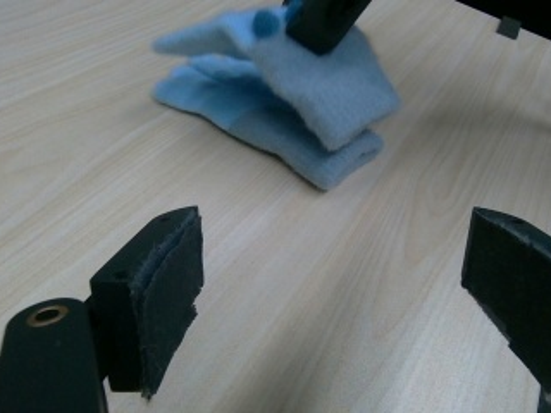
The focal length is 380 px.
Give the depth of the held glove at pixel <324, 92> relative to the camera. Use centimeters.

Depth: 17 centimeters.

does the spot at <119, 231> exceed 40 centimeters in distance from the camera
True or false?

false

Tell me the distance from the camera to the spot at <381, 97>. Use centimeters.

Roughly 18 centimeters.

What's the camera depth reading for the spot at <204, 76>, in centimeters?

Roughly 23 centimeters.

